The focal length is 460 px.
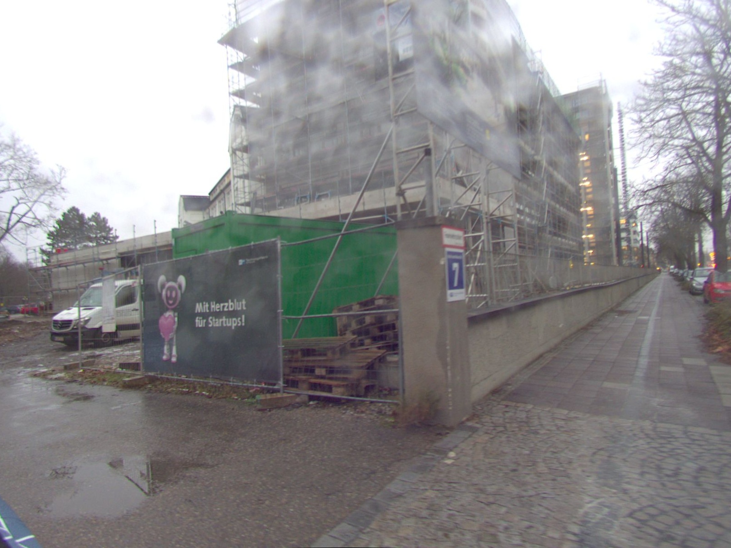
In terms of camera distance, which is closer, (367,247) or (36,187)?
(367,247)

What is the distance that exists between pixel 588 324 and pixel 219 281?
32.5ft

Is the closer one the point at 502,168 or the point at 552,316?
the point at 552,316

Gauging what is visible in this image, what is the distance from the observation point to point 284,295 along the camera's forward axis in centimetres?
559

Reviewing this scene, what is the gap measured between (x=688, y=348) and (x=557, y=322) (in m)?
2.31

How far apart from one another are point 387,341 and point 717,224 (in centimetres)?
2338

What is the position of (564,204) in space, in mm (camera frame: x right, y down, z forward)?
(23337, -7943, 54613)

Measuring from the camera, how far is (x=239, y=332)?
6.05 meters

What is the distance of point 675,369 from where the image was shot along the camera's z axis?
6.89 metres

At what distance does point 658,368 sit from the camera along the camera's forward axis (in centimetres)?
687

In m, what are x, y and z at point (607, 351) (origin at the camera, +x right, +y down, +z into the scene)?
(4.42, 1.37, 8.51)

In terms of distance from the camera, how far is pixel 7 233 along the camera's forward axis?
75.2ft

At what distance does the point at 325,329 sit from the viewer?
9227mm

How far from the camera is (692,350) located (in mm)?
8394

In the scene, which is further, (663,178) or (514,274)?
(663,178)

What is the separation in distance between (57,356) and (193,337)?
10810 mm

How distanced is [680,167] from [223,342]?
962 inches

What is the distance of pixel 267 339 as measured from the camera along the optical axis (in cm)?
565

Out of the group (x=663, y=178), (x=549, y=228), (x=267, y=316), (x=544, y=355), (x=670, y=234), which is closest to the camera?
(x=267, y=316)

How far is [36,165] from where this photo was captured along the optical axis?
2507cm

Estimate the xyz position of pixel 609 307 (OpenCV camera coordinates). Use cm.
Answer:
(871, 115, 1665)

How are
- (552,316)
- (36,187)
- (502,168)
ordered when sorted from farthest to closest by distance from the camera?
(36,187) → (502,168) → (552,316)

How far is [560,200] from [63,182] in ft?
156
